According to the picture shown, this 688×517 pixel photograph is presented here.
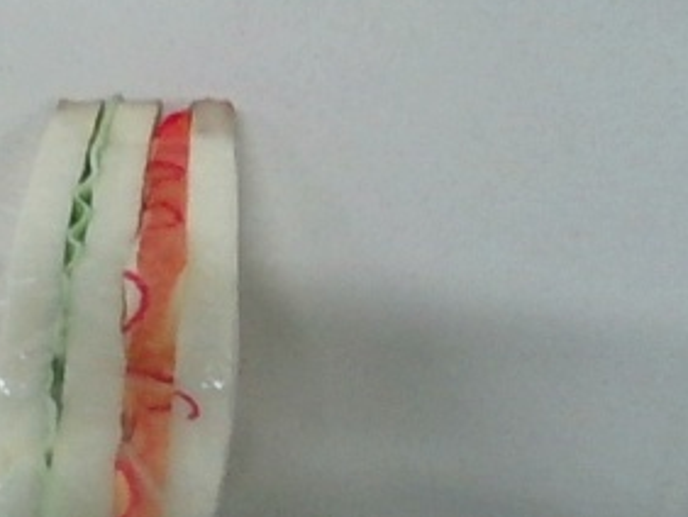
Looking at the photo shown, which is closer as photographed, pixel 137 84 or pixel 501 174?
pixel 137 84

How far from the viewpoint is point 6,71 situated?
0.232m

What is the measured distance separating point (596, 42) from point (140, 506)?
0.169m

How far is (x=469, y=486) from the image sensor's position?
27.5 centimetres

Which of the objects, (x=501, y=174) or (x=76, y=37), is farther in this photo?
(x=501, y=174)

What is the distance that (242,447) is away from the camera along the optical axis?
0.856 ft

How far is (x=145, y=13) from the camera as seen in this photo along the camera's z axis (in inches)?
9.30

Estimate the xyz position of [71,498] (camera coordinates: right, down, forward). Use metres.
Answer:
(-0.050, 0.044, 0.169)

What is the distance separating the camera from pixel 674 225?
10.71 inches

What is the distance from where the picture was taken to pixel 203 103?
9.44 inches

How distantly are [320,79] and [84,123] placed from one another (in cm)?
6.2

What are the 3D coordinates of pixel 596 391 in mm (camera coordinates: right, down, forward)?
(69, 37, 277)

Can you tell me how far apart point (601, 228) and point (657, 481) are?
76mm

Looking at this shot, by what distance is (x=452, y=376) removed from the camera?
26.8 cm

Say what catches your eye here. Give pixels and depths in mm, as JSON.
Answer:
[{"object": "sandwich", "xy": [113, 415], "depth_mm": 175}]

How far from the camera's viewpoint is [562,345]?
0.272m

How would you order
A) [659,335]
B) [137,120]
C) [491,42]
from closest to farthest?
[137,120], [491,42], [659,335]

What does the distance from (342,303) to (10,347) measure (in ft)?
0.338
